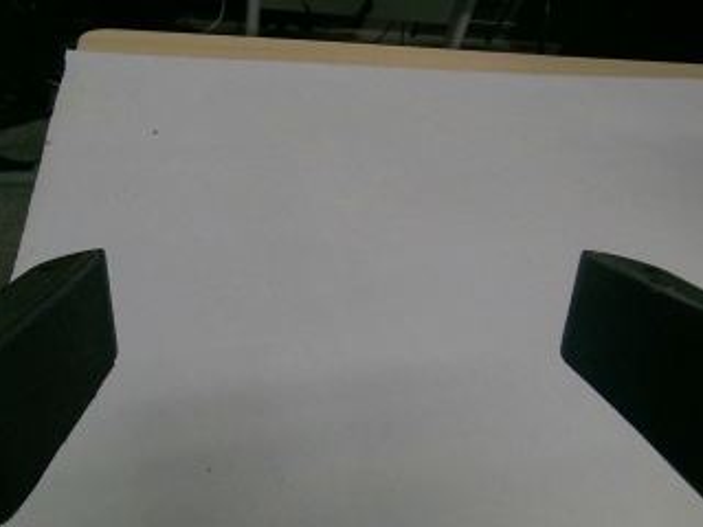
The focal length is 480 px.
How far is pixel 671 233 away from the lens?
0.32 m

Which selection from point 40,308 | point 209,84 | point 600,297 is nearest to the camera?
point 40,308

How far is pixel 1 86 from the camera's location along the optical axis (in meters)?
1.22

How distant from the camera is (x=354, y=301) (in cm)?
22.0

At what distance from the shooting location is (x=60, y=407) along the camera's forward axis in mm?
70

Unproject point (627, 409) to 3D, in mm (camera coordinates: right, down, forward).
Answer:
(47, 25, 86)

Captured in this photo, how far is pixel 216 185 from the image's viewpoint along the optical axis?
25.5cm

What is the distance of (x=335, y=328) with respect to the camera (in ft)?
0.68

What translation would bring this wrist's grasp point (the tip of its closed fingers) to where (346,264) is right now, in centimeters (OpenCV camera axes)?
(-0.3, -0.1, 12.3)

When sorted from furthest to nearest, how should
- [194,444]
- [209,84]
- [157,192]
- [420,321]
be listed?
[209,84] → [157,192] → [420,321] → [194,444]

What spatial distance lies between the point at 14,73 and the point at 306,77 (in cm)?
129.1

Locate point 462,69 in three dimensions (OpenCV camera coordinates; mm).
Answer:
(109, -194, 486)

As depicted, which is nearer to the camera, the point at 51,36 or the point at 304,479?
the point at 304,479

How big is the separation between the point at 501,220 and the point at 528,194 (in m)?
0.04

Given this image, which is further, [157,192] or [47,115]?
[47,115]

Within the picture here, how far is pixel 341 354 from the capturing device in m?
0.20

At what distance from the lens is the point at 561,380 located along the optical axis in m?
0.21

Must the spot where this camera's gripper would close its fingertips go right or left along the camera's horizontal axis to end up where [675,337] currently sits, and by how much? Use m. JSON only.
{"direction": "right", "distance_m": 0.050}

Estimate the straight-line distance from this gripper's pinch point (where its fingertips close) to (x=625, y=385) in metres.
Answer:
0.06

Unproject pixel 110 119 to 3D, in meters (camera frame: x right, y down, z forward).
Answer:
(-0.146, -0.087, 0.276)

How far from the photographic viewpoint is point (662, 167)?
38.0cm

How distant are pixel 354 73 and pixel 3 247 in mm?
924

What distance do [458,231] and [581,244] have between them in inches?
2.96

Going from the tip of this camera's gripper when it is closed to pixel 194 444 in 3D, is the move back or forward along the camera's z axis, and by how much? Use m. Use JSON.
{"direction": "forward", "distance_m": 0.047}

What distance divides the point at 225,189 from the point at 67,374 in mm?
194
